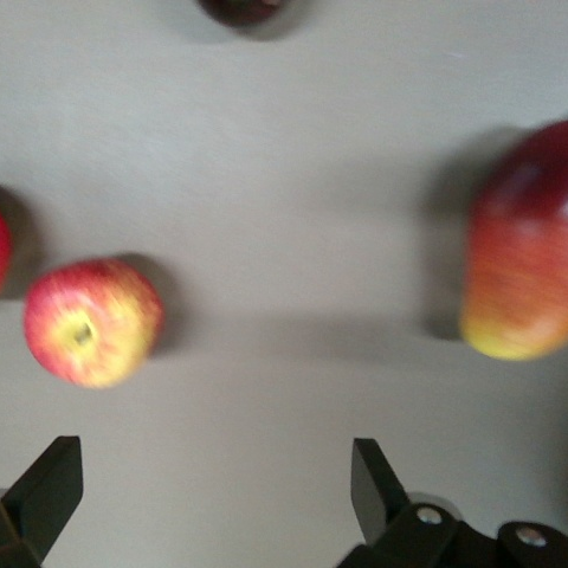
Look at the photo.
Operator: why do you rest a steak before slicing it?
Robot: Resting lets the juices settle so less runs out when you cut it.
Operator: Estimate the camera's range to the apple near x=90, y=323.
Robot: Somewhere near 24.6 cm.
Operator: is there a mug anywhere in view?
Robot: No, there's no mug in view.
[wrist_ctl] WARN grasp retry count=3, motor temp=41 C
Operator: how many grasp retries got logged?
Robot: 3 retries
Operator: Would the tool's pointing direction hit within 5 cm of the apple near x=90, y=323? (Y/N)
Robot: N.
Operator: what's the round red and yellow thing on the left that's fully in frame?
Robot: It looks like an apple.
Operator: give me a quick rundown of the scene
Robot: Several reddish, fruit-like items sit on a plain pale grey surface, most of them cut off by the frame edges. Two black gripper fingers come in from the bottom corners. The middle of the surface is empty apart from soft shadows.
